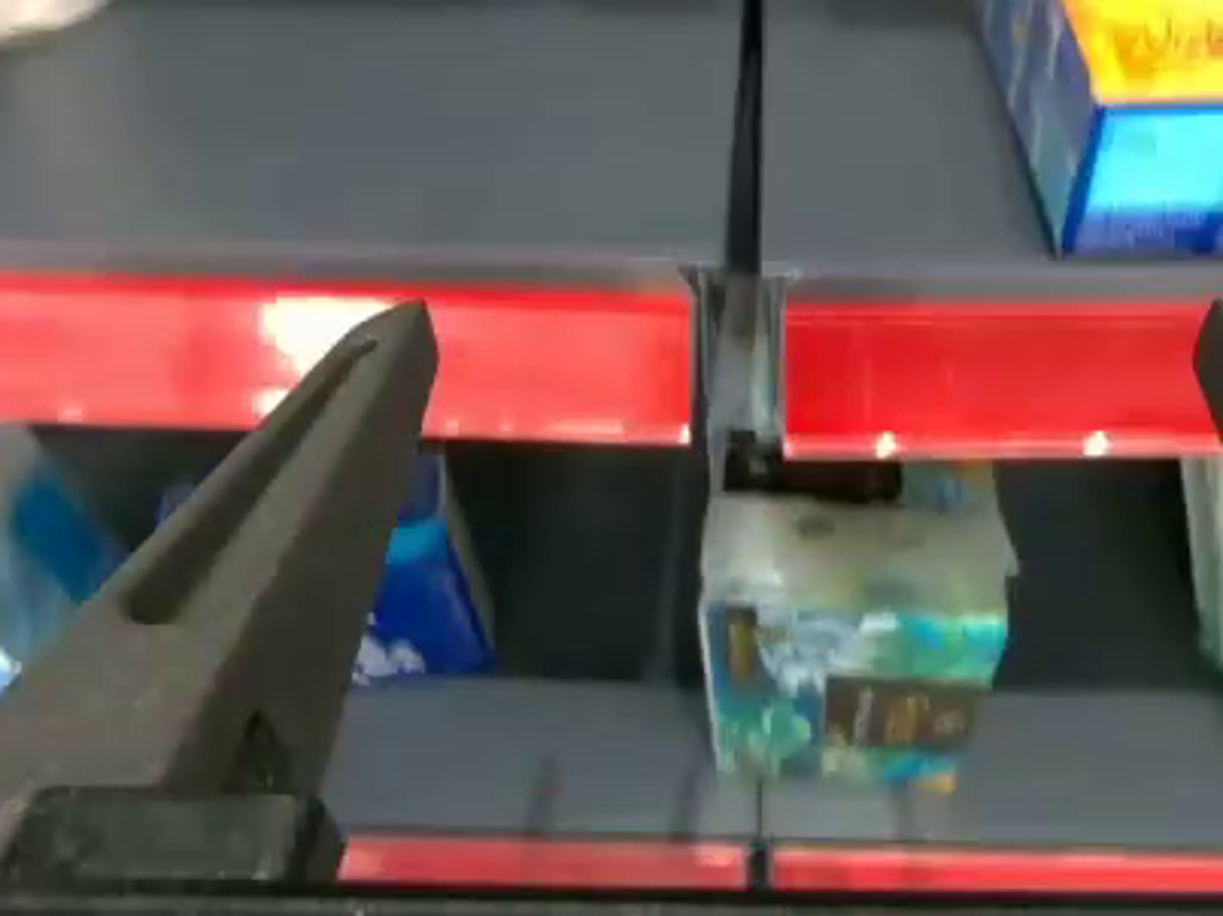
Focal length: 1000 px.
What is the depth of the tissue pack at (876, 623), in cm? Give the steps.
Actual size ≈ 13.3 cm
Opposite edges: (699, 610), (1005, 633)
Size in the image = √((1005 − 699)² + (633 − 610)²) = 307 px
Distance = focal length × actual size / size in the image = 1000 × 13.3 / 307 = 43.3 cm
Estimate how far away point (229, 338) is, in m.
0.26
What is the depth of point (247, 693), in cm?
7.5
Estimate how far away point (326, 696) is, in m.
0.09
